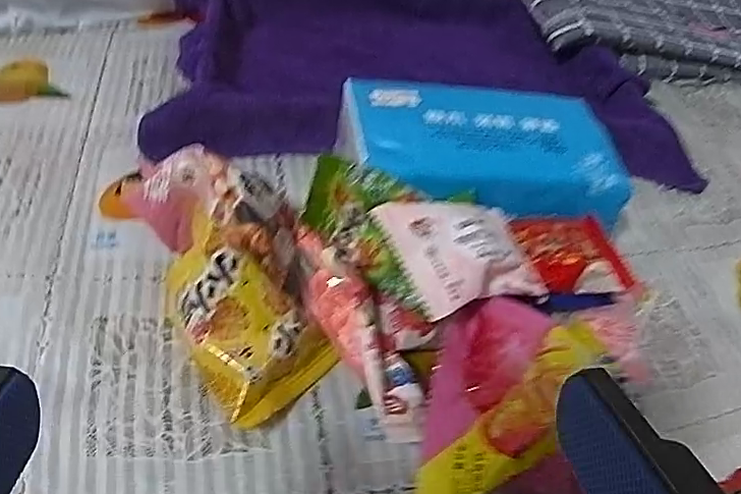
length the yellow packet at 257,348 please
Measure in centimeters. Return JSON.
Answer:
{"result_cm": 8.1}
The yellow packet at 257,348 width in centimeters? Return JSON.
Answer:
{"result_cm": 4.5}
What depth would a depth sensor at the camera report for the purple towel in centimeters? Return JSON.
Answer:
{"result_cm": 48.4}
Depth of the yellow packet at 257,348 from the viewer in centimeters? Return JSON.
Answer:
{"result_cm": 24.6}
